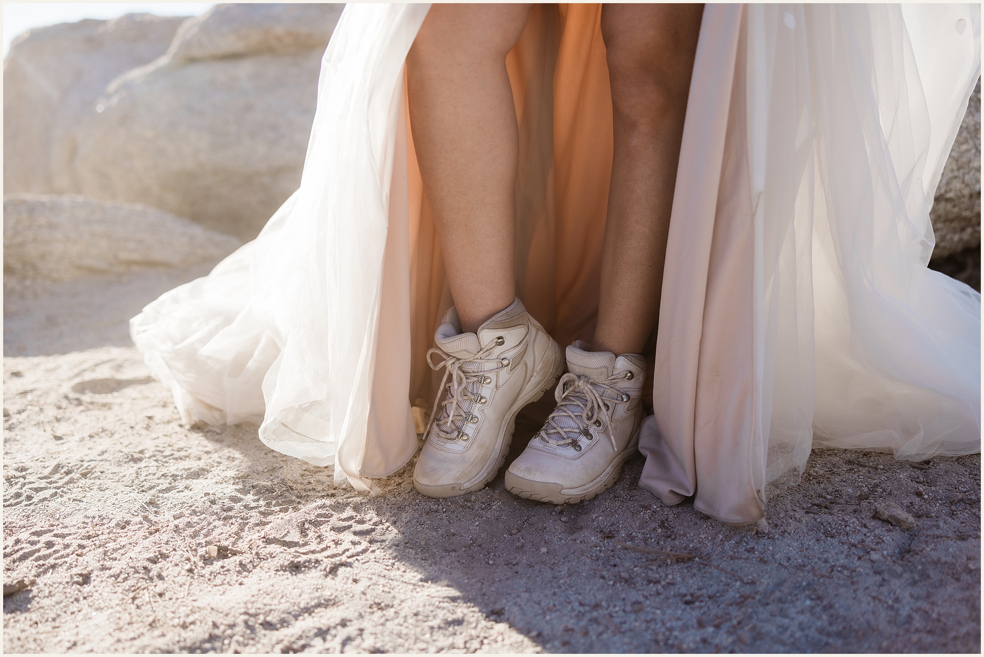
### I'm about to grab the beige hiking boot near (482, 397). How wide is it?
4.6 in

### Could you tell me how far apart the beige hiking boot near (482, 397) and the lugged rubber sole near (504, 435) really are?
2.2 in

